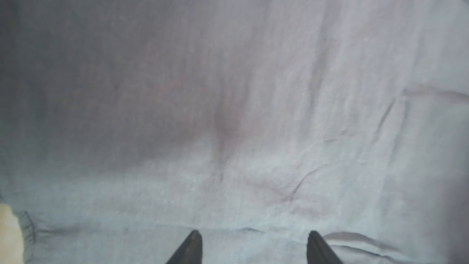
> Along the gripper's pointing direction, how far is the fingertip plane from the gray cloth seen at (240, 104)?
8.5 centimeters.
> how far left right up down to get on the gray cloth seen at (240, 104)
Left 0.8 centimeters; up 4.0 centimeters.
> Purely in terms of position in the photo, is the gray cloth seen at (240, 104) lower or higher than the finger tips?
Higher.
